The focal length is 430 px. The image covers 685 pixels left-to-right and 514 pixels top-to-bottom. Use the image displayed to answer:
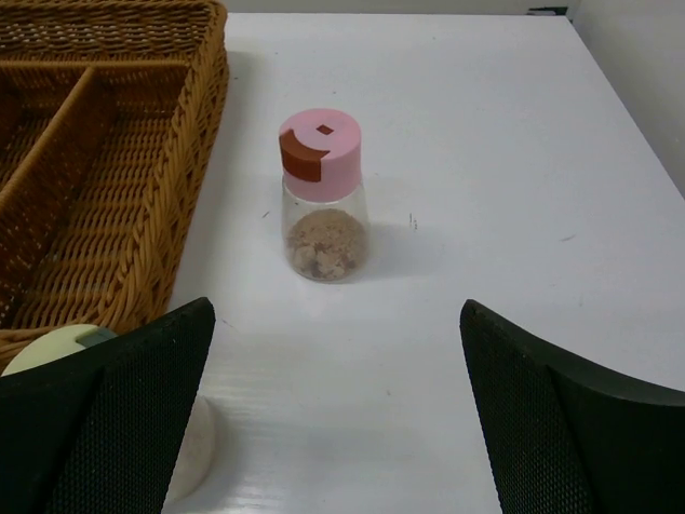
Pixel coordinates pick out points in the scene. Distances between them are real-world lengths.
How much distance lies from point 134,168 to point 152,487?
0.321 meters

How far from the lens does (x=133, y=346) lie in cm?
10.0

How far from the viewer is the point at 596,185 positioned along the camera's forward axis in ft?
1.178

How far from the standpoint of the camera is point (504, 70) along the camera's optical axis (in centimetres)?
46.7

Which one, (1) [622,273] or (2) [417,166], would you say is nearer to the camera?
(1) [622,273]

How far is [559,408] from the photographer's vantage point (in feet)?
0.252

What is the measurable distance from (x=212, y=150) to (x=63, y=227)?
0.444 feet

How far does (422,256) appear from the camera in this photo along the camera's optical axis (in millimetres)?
317

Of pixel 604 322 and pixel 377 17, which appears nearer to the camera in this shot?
pixel 604 322

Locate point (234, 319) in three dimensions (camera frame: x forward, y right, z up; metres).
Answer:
(0.289, -0.073, -0.042)

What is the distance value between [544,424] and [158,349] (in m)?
0.092

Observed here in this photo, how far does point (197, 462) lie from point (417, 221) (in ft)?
0.731

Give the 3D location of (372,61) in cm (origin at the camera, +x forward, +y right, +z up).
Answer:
(48.1, 3.4, 22.4)

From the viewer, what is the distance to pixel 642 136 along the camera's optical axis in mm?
400

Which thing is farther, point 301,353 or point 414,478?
point 301,353

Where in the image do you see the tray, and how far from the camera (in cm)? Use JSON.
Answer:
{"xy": [124, 171], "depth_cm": 36.5}

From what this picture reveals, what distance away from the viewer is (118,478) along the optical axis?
92mm

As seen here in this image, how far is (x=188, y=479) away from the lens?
220 mm
